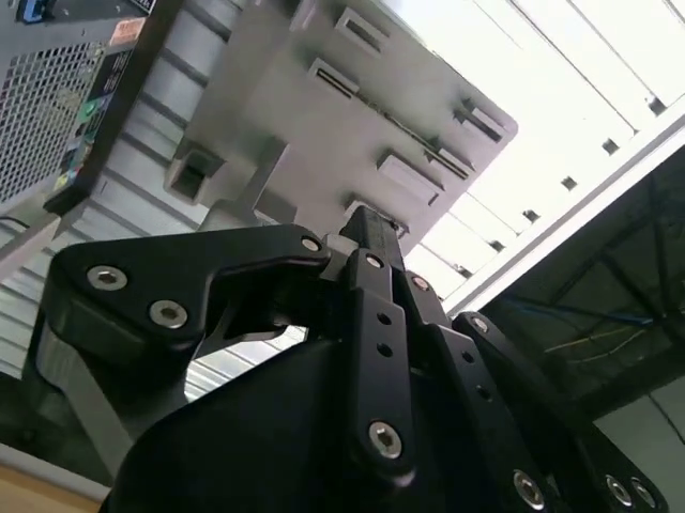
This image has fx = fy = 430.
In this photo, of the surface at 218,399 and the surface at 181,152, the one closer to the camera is the surface at 218,399.
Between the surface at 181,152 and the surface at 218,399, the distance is 32 centimeters.
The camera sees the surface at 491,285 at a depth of 41 centimeters.
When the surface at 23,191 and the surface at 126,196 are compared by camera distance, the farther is the surface at 126,196.
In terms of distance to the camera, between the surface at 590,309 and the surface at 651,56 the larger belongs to the surface at 590,309.
